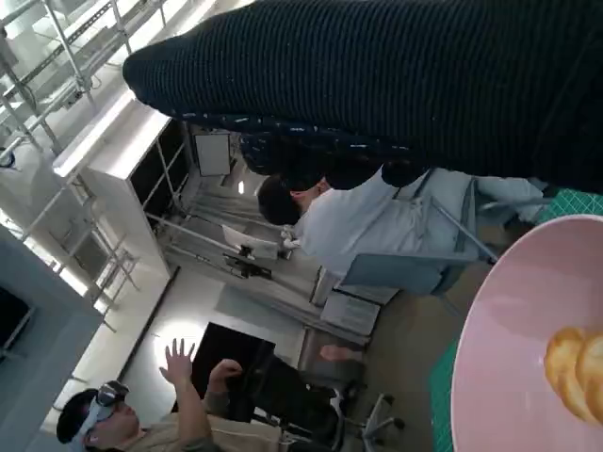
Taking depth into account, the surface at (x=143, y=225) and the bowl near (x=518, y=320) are 3.7 m apart.
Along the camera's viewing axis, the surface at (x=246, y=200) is 5.4 m out.
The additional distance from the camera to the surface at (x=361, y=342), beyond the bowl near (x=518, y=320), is 3.8 m.
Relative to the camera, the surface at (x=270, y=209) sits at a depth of 1.6 m.
